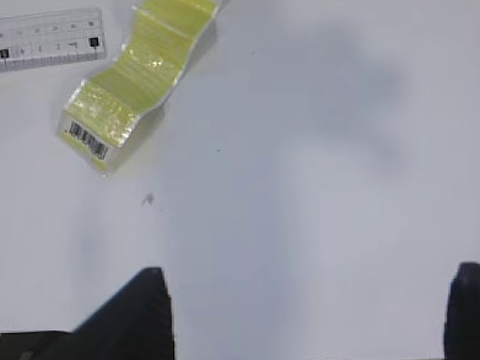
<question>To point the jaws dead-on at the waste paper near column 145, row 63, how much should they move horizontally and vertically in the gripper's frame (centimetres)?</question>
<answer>left: 8.7 cm, down: 2.1 cm</answer>
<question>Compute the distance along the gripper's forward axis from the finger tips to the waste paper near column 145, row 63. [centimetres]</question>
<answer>24.0 cm</answer>
